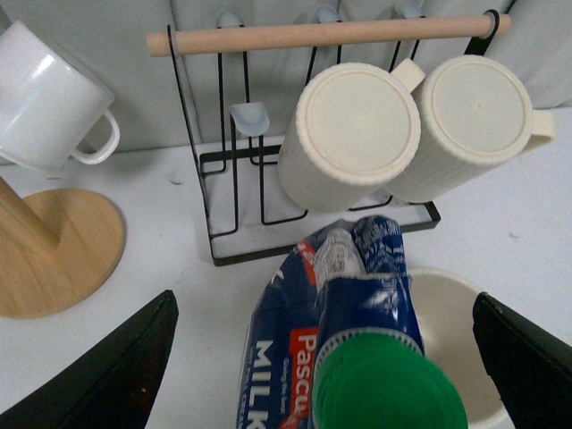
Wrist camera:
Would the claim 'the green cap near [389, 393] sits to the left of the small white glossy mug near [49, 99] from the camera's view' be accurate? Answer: no
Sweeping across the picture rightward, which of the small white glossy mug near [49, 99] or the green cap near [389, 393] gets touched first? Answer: the small white glossy mug
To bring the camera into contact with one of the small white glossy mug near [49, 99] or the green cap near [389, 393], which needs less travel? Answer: the green cap
